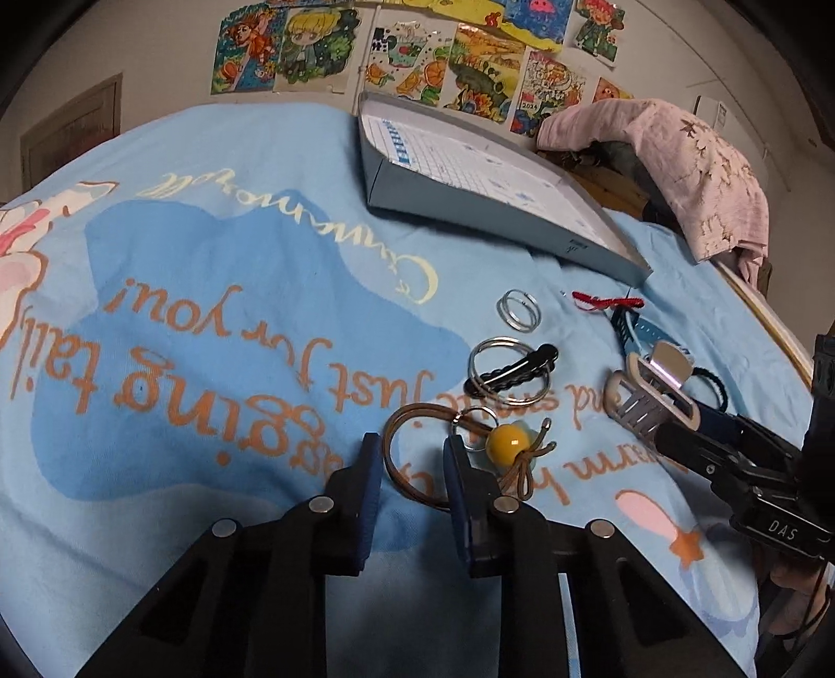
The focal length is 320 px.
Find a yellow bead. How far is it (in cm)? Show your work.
Location: (509, 438)
Edge pixels: (490, 459), (523, 426)
Apparent size = √((523 - 490)² + (459 - 426)²) = 47 px
Actual size ≈ 1.8 cm
Depth = focal length × actual size / apparent size = 320 × 1.8 / 47 = 12.3 cm
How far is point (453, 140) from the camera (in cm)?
34.2
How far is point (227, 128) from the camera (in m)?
0.194
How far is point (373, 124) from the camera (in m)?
0.293
